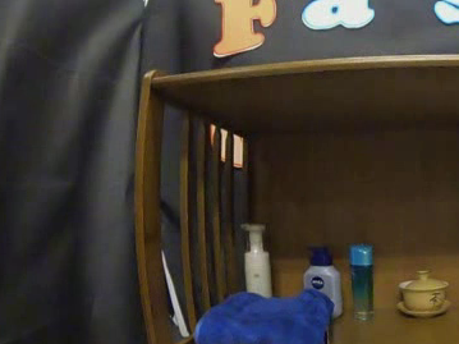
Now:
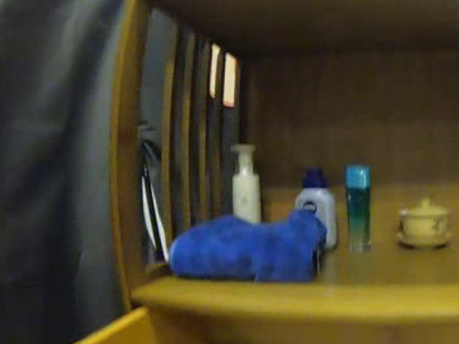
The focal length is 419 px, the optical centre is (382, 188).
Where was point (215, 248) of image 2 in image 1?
[236, 330]
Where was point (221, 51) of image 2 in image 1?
[229, 133]
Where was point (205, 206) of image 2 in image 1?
[221, 281]
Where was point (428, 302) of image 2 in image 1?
out of view
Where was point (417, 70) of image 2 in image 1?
[415, 148]
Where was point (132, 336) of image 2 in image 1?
out of view
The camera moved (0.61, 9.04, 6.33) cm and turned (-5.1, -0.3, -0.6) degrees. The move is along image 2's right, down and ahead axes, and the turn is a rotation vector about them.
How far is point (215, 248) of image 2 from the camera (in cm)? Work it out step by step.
Match in image 1: (236, 330)
Lens distortion: too large to triangulate
Estimated depth ≈ 44.8 cm
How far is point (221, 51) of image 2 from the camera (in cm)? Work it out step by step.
Match in image 1: (229, 133)
Lens distortion: too large to triangulate
Estimated depth ≈ 67.1 cm
